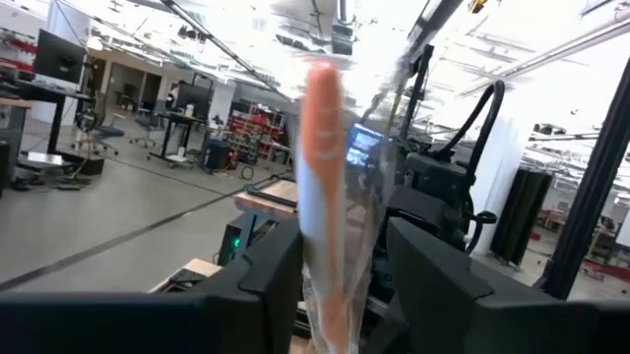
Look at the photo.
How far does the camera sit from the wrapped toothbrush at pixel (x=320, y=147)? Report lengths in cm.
Approximately 7.8cm.
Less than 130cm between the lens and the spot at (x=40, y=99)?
Nope.
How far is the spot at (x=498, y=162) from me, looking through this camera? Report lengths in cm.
Approximately 459.9cm.
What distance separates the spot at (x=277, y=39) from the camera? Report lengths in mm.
Approximately 4463mm.
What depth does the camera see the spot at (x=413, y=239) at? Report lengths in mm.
Approximately 84mm.
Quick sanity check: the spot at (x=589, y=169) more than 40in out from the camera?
Nope.
